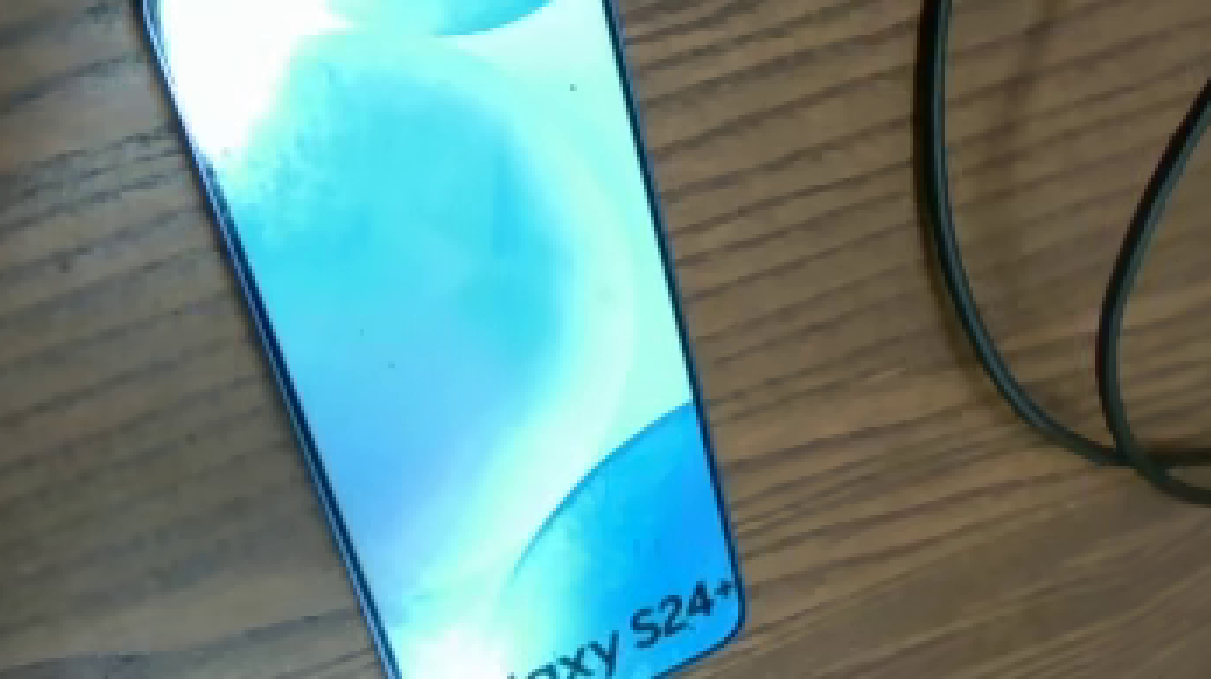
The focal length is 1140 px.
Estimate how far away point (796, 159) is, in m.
0.235
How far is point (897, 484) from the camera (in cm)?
27.0
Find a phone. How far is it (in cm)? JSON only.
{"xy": [390, 33], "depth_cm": 18.3}
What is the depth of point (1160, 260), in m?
0.294
